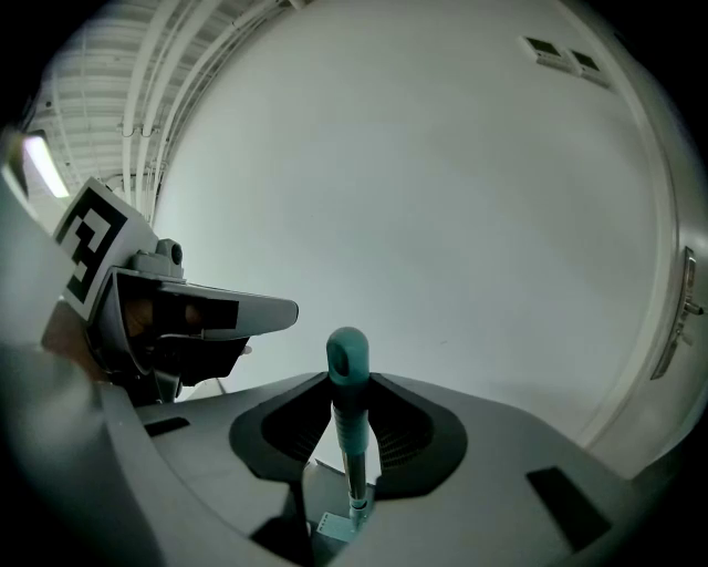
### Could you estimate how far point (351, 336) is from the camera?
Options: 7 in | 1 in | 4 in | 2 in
4 in

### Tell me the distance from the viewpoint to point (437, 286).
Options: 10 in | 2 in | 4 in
10 in

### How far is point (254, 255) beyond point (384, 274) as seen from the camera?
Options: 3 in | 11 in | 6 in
6 in

